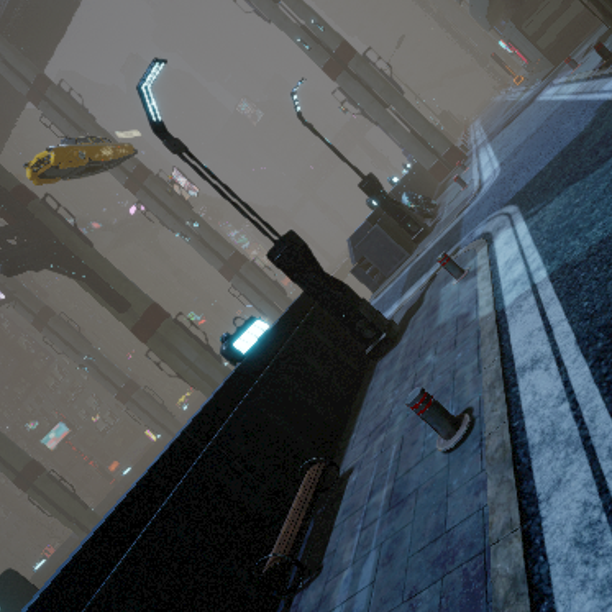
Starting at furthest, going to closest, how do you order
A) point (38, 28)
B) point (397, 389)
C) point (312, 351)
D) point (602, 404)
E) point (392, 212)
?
1. point (38, 28)
2. point (392, 212)
3. point (312, 351)
4. point (397, 389)
5. point (602, 404)

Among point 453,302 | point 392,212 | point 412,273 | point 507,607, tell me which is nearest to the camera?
point 507,607

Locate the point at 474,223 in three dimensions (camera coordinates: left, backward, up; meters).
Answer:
(-4.23, -12.58, 2.05)

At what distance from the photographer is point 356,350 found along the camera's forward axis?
10.8 meters

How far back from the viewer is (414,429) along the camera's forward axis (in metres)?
6.27

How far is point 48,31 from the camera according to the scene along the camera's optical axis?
40.7 m

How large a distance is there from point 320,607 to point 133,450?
75.6m

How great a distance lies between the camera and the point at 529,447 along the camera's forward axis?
4081 mm

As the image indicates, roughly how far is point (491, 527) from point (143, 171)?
1479 inches

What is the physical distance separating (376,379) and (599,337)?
5.41m

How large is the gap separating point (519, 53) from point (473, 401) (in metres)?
35.5

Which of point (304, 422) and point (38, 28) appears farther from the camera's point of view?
point (38, 28)

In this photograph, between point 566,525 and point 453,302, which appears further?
point 453,302

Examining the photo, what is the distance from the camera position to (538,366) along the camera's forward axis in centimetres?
479

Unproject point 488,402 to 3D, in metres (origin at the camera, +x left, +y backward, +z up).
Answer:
(-1.81, -5.09, -0.94)

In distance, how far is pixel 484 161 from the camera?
20.7 metres

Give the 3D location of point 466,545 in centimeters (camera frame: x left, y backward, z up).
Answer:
(-119, -383, -173)

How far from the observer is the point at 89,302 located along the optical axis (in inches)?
3275

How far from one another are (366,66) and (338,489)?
29.1 metres

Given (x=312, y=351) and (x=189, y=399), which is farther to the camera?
(x=189, y=399)

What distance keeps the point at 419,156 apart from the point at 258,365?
2613 centimetres

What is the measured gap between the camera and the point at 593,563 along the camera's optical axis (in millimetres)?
2777

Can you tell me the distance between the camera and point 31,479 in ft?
118
